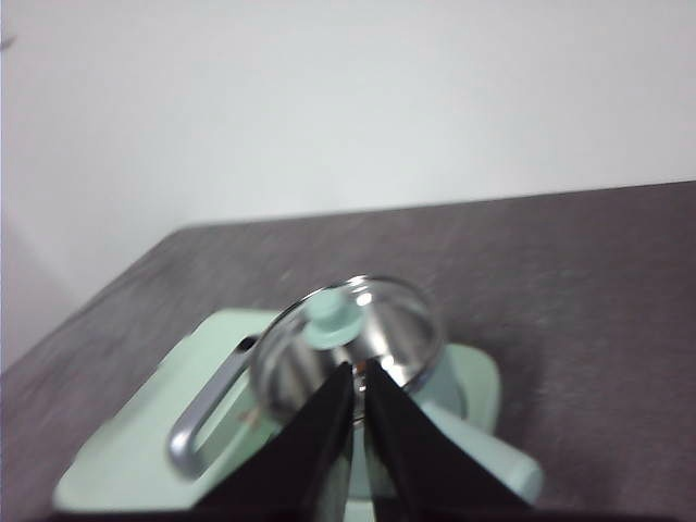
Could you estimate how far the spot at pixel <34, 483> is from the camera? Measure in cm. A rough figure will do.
Maybe 57cm.
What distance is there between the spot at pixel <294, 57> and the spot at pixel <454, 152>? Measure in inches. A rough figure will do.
Roughly 12in in a straight line.
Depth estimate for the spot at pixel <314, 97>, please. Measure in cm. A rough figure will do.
Roughly 80cm.
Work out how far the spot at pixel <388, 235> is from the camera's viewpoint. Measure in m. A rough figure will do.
Estimated at 0.79m.
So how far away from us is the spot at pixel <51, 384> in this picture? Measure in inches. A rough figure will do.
29in.
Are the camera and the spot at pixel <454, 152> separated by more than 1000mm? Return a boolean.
False
